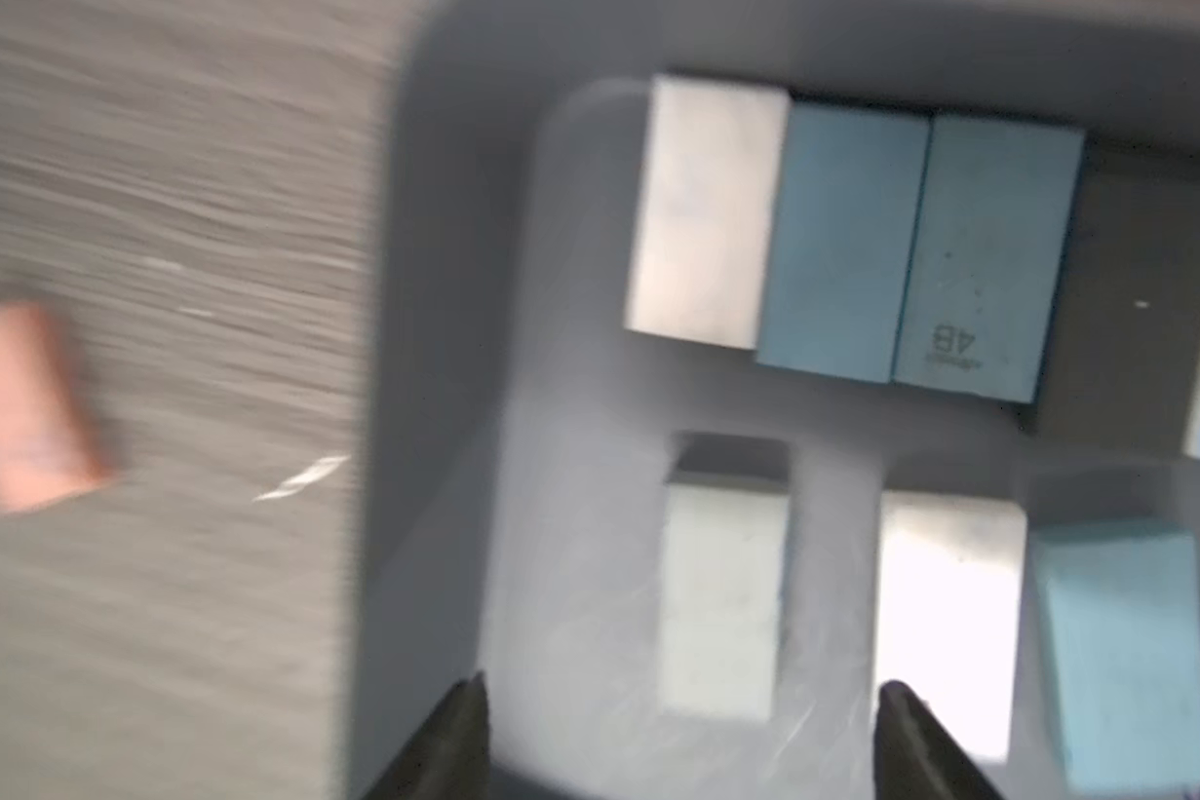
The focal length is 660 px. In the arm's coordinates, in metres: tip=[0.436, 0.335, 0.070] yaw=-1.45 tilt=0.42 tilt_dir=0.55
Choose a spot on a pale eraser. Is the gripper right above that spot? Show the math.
Pale eraser: pixel (719, 598)
Spot straight below the gripper: (733, 592)
Offset right in the picture ≈ -0.003 m
Offset up in the picture ≈ -0.002 m
Picture right, in the arm's axes = (cos(yaw), sin(yaw)) = (cos(-1.45), sin(-1.45)) = (0.121, -0.993)
Picture up, in the arm's axes = (-sin(yaw), cos(yaw)) = (0.993, 0.121)
Move = offset right × picture right + offset up × picture up = -0.003 × (0.121, -0.993) + (-0.002) × (0.993, 0.121) = (-0.002, 0.003) m
Target = tip + move = (0.436, 0.335) + (-0.002, 0.003) = (0.434, 0.338) m
Length of the move = √((-0.002)² + 0.003²) = 0.004 m
Lined up (within 0.02 m)? 0.004 < 0.02, so yes
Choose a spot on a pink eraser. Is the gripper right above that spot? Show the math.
Pink eraser: pixel (19, 407)
Spot straight below the gripper: (733, 592)
Offset right in the picture ≈ -0.172 m
Offset up in the picture ≈ 0.028 m
Picture right, in the arm's axes = (cos(yaw), sin(yaw)) = (cos(-1.45), sin(-1.45)) = (0.121, -0.993)
Picture up, in the arm's axes = (-sin(yaw), cos(yaw)) = (0.993, 0.121)
Move = offset right × picture right + offset up × picture up = -0.172 × (0.121, -0.993) + 0.028 × (0.993, 0.121) = (0.007, 0.174) m
Target = tip + move = (0.436, 0.335) + (0.007, 0.174) = (0.443, 0.509) m
Length of the move = √(0.007² + 0.174²) = 0.174 m
Lined up (within 0.02 m)? 0.174 ≥ 0.02, so no
